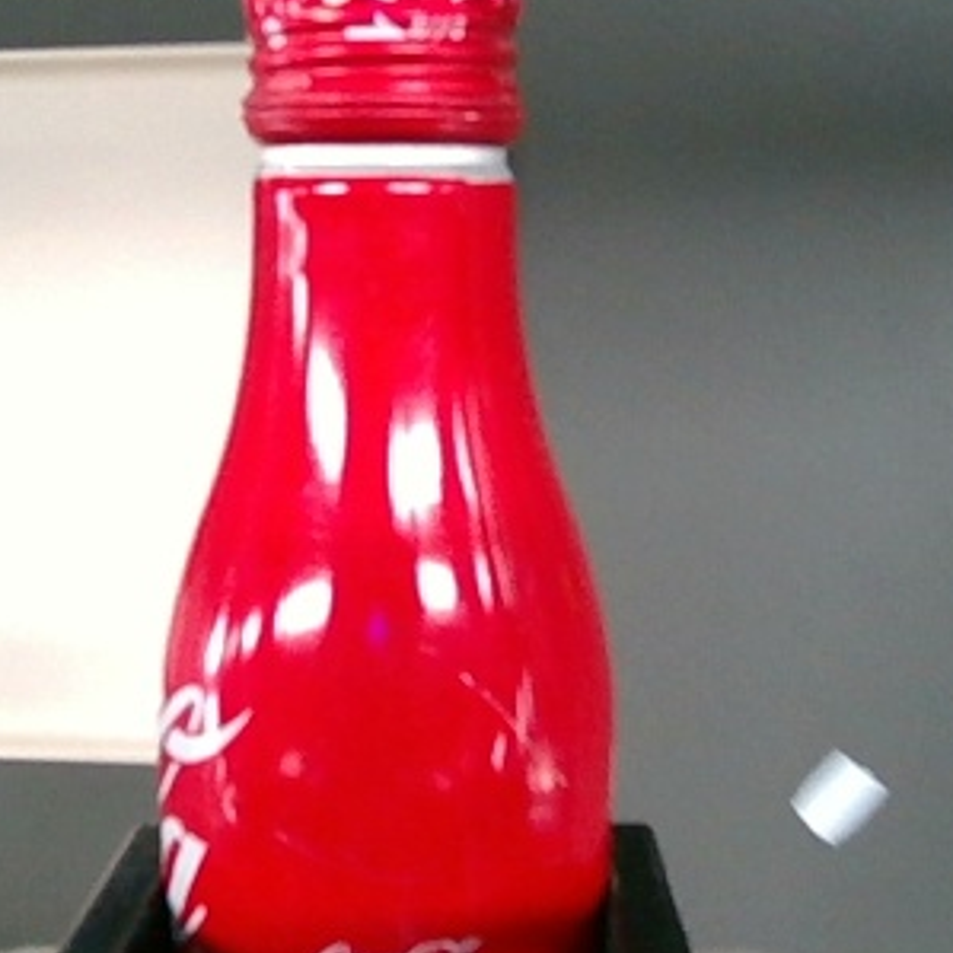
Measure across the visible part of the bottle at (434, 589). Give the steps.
Real span ≈ 3.9 cm
Edge pixels: (180, 589), (594, 589)
Apparent span = 594 − 180 = 414 px
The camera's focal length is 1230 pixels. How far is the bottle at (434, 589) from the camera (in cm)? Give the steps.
Depth = focal length × real span ÷ apparent span = 1230 × 3.9 ÷ 414 = 11.6 cm
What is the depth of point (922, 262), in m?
0.448
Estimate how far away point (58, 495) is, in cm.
47.4
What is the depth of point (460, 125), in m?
0.107
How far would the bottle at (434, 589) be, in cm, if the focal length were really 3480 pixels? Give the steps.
Depth = focal length × real span ÷ apparent span = 3480 × 3.9 ÷ 414 = 32.8 cm
